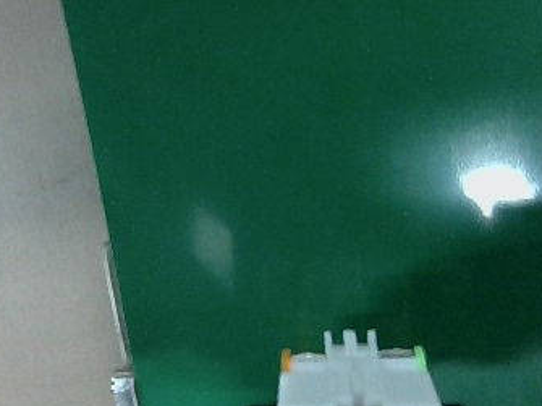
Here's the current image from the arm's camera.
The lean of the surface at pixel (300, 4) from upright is 89 degrees.
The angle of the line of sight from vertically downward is 14 degrees.
